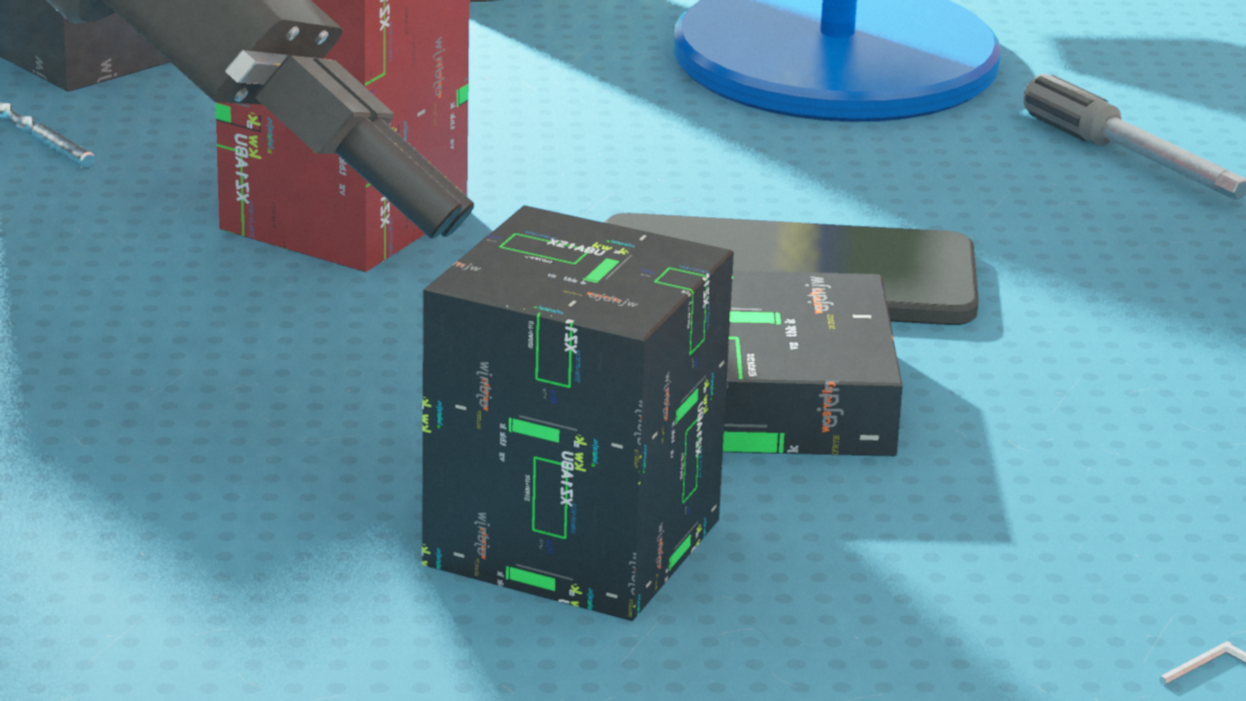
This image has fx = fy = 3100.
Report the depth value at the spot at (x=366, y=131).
It's 38.4 inches away.

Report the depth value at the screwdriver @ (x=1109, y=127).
It's 50.7 inches away.

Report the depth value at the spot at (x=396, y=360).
It's 43.6 inches away.

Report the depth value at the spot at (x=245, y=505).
It's 39.8 inches away.

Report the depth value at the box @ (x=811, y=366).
It's 41.4 inches away.

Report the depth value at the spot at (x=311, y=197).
It's 46.0 inches away.

